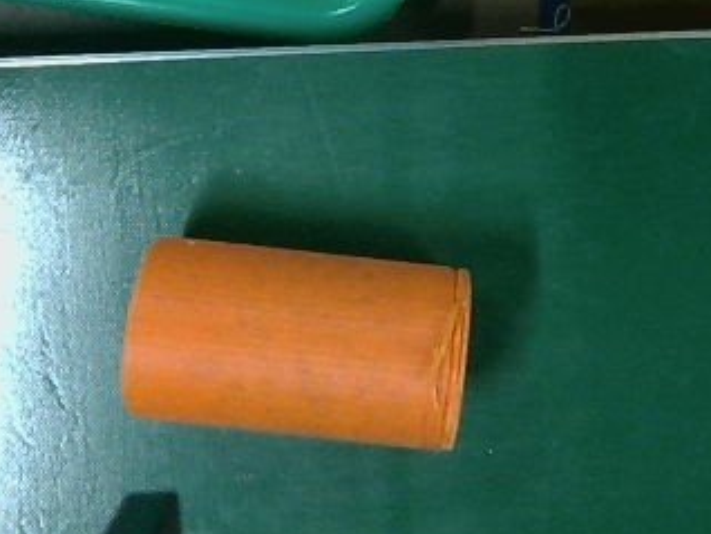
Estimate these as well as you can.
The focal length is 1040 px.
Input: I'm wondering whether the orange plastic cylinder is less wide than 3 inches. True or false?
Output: true
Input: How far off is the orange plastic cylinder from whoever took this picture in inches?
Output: 9.9 inches
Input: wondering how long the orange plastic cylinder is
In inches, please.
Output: 3.2 inches
